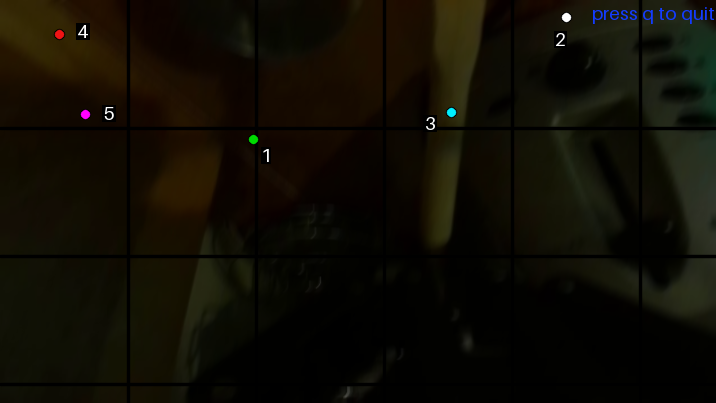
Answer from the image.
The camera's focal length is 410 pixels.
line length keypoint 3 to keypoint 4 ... 22.2 cm
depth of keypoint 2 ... 21.5 cm
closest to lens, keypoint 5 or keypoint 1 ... keypoint 5
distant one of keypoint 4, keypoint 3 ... keypoint 4
